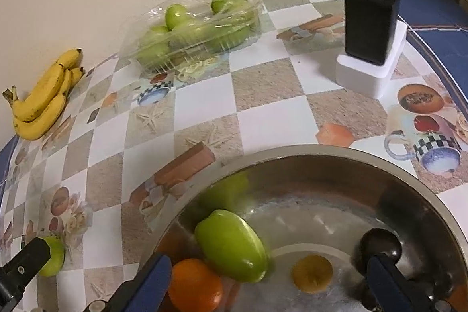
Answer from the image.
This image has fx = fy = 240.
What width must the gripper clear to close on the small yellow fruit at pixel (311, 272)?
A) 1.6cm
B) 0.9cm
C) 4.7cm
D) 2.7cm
D
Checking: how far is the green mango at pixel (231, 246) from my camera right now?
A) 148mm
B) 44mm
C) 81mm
A
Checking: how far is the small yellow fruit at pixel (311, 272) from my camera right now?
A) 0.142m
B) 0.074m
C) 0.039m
A
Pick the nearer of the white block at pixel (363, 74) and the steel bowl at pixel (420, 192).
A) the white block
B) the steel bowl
B
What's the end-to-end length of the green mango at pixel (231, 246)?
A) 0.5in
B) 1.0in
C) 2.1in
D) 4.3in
C
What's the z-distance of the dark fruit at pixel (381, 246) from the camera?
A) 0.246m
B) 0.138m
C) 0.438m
B
